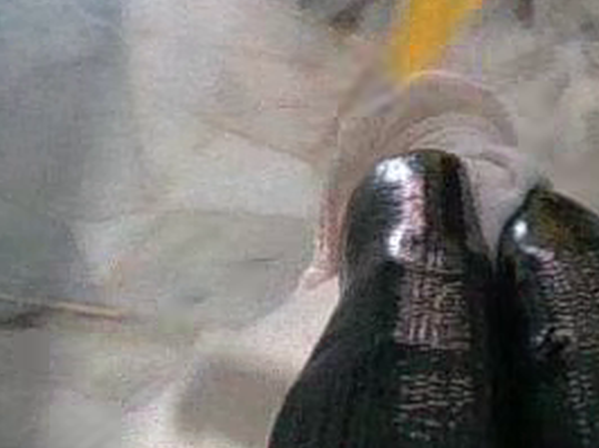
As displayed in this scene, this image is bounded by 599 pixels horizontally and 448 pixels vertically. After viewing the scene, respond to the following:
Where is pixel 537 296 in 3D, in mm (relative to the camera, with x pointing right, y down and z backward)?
(19, 6, -70)

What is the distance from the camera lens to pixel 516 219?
82 millimetres

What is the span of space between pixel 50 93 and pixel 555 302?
892 millimetres

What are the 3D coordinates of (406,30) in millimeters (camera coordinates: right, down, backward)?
(90, -164, -750)

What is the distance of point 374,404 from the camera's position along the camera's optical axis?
2.40 inches

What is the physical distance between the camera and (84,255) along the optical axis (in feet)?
2.730

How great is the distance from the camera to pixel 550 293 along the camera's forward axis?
0.227 feet

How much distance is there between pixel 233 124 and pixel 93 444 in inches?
13.34

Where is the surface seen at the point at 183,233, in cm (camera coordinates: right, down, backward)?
(-10.5, 0.7, -85.5)

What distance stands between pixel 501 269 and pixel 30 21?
3.102 feet

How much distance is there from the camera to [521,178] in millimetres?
92

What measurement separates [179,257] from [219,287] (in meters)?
0.046

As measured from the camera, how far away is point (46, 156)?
2.877ft

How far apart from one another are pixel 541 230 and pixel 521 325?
0.012m

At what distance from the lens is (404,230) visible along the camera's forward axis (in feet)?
0.254

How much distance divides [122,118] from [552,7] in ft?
1.870

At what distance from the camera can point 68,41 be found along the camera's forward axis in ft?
3.104

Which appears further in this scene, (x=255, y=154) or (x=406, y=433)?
(x=255, y=154)

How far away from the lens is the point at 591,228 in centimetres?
7.8
